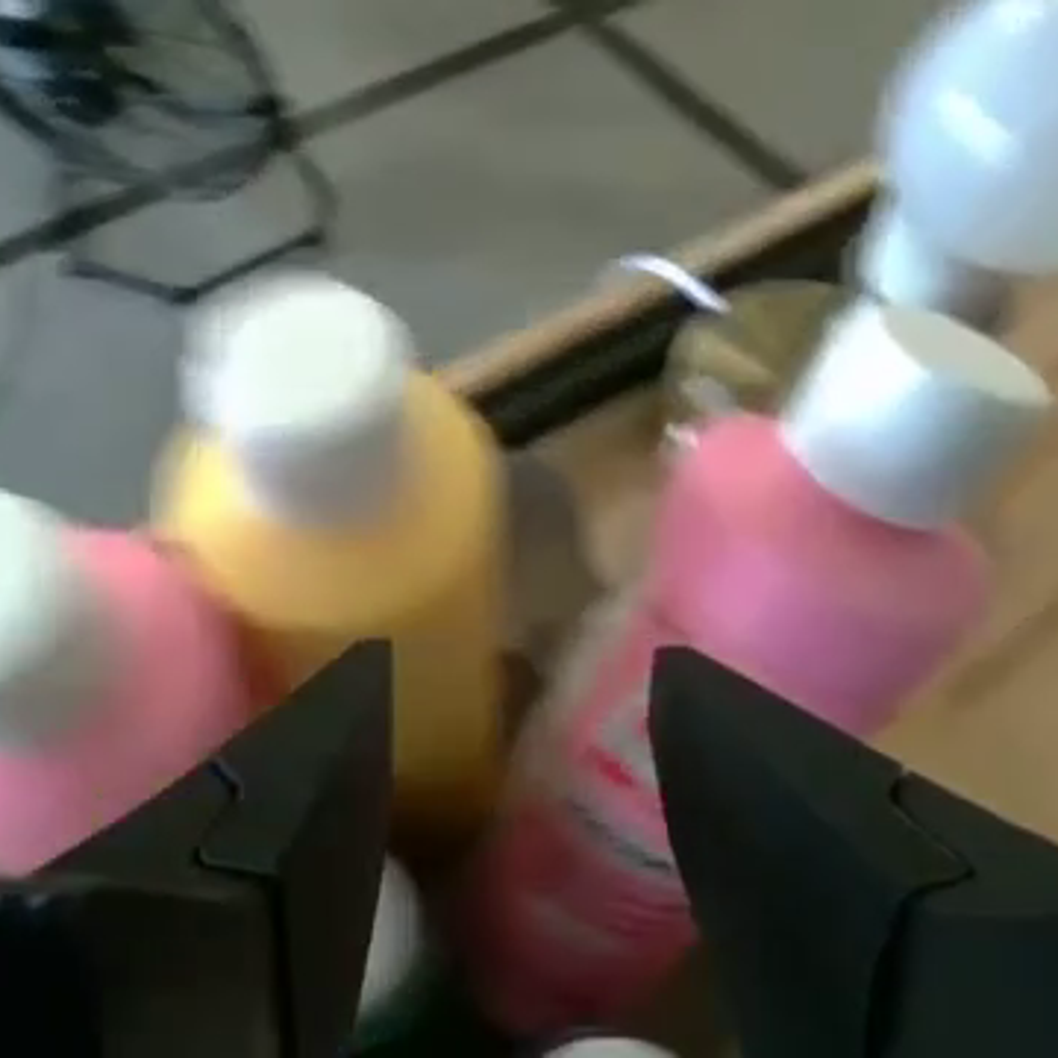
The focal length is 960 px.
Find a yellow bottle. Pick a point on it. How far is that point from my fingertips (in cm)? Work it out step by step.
Where the fingertips would meet: at (526, 702), depth ≈ 11.0 cm
Yellow bottle: at (330, 480), depth ≈ 12.0 cm
Ahead = object depth - fingertip depth = 12.0 - 11.0 = 1.0 cm
Right of the fingertips ≈ -2.4 cm
Down from the fingertips ≈ -2.6 cm
Straight-line distance = √(ahead² + right² + down²) = √(1.0² + (-2.4)² + (-2.6)²) = 3.7 cm
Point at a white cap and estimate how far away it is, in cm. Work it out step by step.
Position in the image: (918, 407)
Opposite edges: (855, 507), (962, 328)
Span in pixels = √((962 - 855)² + (507 - 328)²) = 209 px
Physical span ≈ 2.4 cm
Depth = focal length · physical span / span in pixels = 960 · 2.4 / 209 = 11.0 cm
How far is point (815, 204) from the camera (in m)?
0.35
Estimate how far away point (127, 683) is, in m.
0.12
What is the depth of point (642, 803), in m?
0.14
